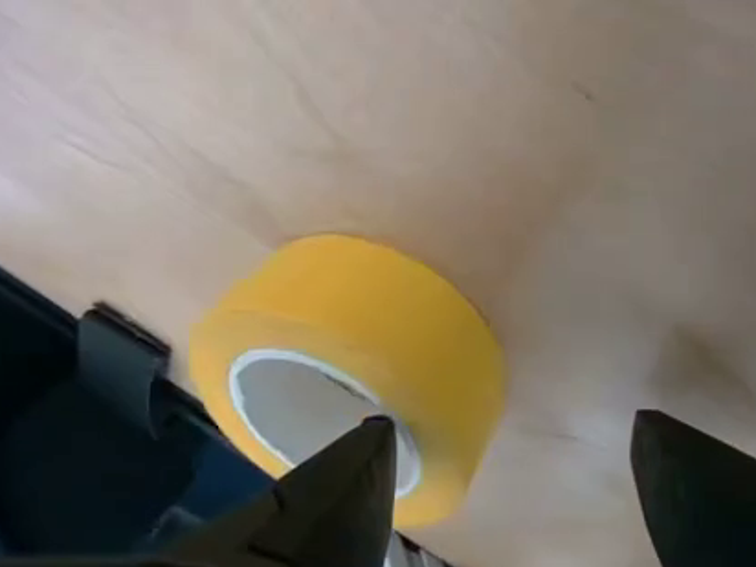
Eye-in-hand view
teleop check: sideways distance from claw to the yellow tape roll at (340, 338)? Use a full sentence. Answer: To be in line with the yellow tape roll at (340, 338), the fingertips should slide 1.2 in to the left.
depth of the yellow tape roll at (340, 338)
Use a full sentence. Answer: The yellow tape roll at (340, 338) lies at roughly 4.0 in from the camera.
